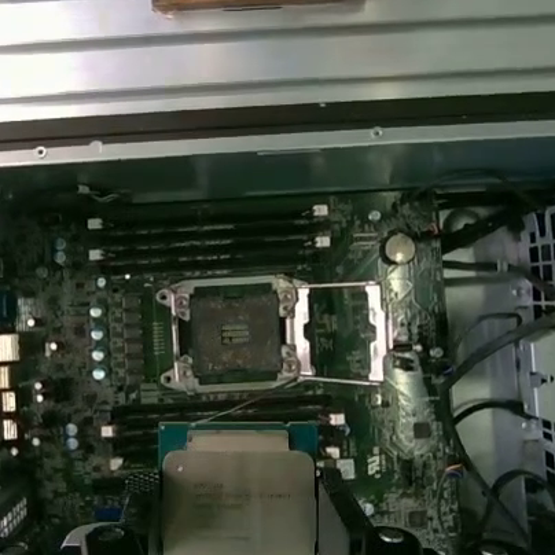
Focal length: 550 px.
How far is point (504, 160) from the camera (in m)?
0.302
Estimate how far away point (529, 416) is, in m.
0.361
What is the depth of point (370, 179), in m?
0.334
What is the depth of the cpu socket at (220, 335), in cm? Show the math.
Physical span ≈ 8.7 cm
Endpoints: (172, 338), (303, 330)
Apparent span = sqrt((303 - 172)^2 + (338 - 330)^2) = 131 px
Depth = focal length * physical span / apparent span = 550 * 8.7 / 131 = 36.5 cm
